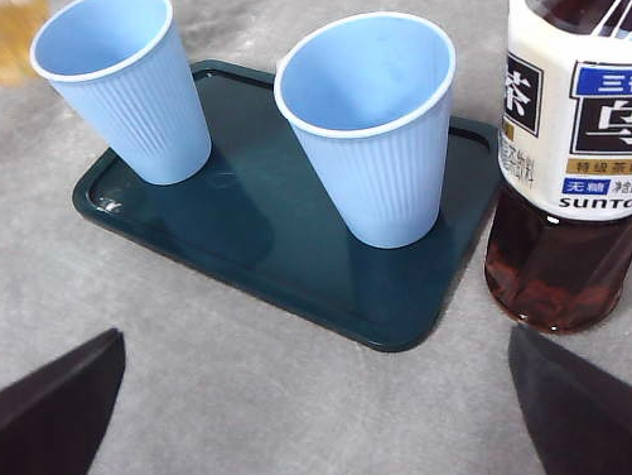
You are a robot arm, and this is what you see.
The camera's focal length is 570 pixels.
Prompt: Are the jaws located left of the tray seen at (254, 221) in this frame? True or false?
Response: False

Prompt: To end up at the tray seen at (254, 221), does the label seen at (599, 109) have to move farther from the camera or closer to it?
Response: Farther

Prompt: Would the gripper's fingertips stop short of the bottle seen at (607, 71) on a forward move of 0.1 meters? True or false?
Response: False

Prompt: Relative to the tray seen at (254, 221), is the label seen at (599, 109) on the left or the right in the image?
Response: Right

Prompt: Which way must the bottle seen at (607, 71) move to reach the tray seen at (254, 221), left or right?
Response: Left

Prompt: As seen in the frame, should the bottle seen at (607, 71) be carried up or down to reach the tray seen at (254, 221)?
Response: Down

Prompt: Image-space vertical direction needed to move the tray seen at (254, 221) onto the label seen at (599, 109): up or down?
Response: Up

